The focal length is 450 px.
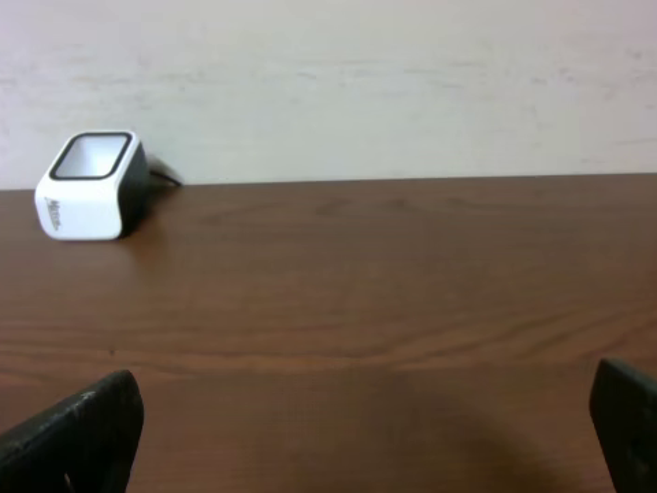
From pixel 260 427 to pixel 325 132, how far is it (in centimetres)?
39.0

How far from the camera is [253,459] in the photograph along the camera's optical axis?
260 millimetres

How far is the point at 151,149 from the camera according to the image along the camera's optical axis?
23.04 inches

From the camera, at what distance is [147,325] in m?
0.367

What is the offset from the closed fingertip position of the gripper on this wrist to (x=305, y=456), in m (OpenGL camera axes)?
(-0.019, -0.088, -0.164)

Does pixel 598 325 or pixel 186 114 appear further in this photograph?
pixel 186 114

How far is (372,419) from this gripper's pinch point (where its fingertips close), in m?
0.198

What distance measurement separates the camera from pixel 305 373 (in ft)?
1.029

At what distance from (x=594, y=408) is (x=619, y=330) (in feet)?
0.965

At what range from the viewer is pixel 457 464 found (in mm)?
247

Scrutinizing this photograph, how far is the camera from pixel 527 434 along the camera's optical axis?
0.853 feet

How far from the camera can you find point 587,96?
0.537 meters

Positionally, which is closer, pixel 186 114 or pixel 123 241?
pixel 123 241

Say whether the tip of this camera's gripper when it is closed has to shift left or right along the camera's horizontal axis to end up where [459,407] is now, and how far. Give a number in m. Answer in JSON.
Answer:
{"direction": "right", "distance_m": 0.078}

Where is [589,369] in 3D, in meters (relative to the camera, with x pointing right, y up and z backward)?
(0.184, -0.086, -0.300)

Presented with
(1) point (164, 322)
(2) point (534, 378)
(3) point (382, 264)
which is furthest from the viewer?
(3) point (382, 264)

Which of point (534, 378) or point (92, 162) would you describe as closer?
point (534, 378)

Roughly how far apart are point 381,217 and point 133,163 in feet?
0.927

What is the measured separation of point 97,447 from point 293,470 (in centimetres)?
19.7

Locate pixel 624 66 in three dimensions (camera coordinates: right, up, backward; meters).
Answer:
(0.363, 0.221, -0.517)

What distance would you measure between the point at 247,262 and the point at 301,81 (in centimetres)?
24.1

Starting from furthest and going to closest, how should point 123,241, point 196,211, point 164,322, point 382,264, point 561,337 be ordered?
1. point 196,211
2. point 123,241
3. point 382,264
4. point 164,322
5. point 561,337

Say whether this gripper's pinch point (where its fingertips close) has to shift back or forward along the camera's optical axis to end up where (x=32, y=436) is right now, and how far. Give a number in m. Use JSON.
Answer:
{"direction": "back", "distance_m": 0.025}

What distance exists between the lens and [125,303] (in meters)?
0.391

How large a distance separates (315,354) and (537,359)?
161 mm

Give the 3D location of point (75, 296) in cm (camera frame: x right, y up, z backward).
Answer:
(-22.2, -4.4, -40.5)

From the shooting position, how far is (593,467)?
24.0cm
